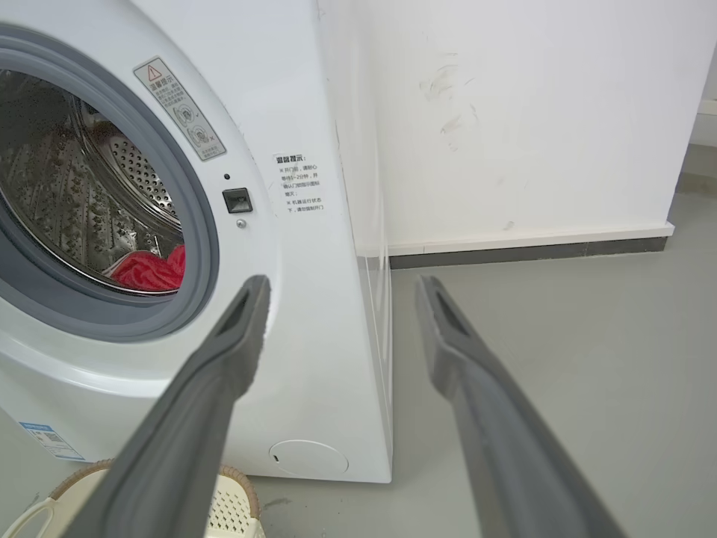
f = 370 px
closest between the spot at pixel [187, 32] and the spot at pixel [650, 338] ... the spot at pixel [187, 32]
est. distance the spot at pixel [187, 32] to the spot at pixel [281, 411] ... 40.6 cm
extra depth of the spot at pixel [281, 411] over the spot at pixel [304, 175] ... 17.9 cm
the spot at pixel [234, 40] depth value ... 23.0 cm
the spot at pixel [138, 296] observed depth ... 49.9 cm
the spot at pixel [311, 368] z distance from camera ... 40.8 cm
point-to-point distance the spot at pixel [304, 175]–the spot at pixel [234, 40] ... 9.9 cm
